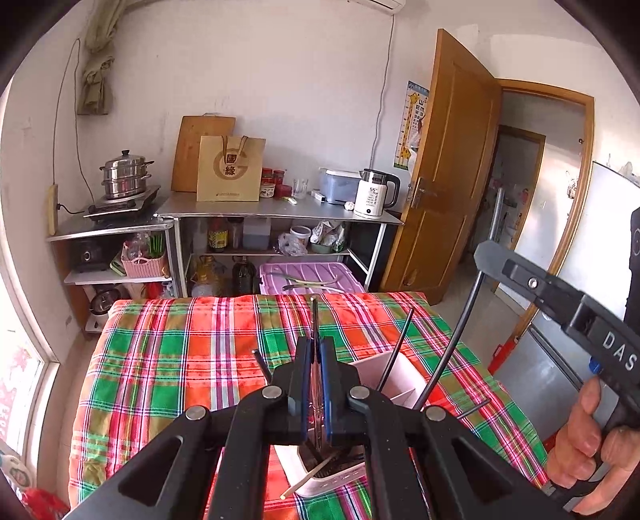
[request] Now find how far the pale divided utensil holder at pixel (395, 379) is from the plaid-covered bench at pixel (180, 360). Answer in cm.
[reply] 33.0
[request] Depth estimate for the plaid-covered bench at pixel (180, 360), please. Answer in cm.
[reply] 34.6
[request] How far is the pale divided utensil holder at pixel (395, 379) from where the picture was taken (cm)?
[reply] 26.0
[request] I need to know: is the lilac storage bin at pixel (308, 275) over 340 cm from the camera?
[reply] No.
[request] How far is the steamer pot at pixel (123, 173) located from the spot at (375, 87) (cm)?
[reply] 151.5
[request] Determine the distance from the lilac storage bin at pixel (308, 275) to the spot at (173, 187). Answer in cm.
[reply] 92.4
[request] Tell which is farther away: the spot at (463, 273) or the steamer pot at pixel (123, 173).
[reply] spot at (463, 273)
[request] Which would the camera see as farther away: the spot at (484, 314) or the spot at (280, 341)?
[reply] spot at (484, 314)
